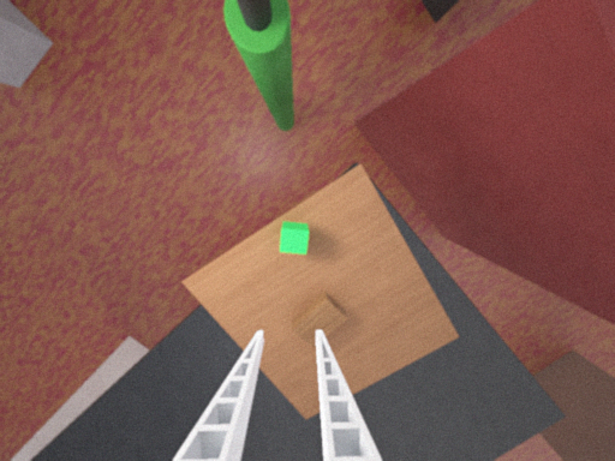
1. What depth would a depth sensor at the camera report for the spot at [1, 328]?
1.457 metres.
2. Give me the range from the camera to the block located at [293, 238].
0.390 metres.
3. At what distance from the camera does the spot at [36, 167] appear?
1.227 metres.
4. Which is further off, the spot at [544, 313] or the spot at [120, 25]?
The spot at [544, 313].
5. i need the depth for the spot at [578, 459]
1.354 metres.
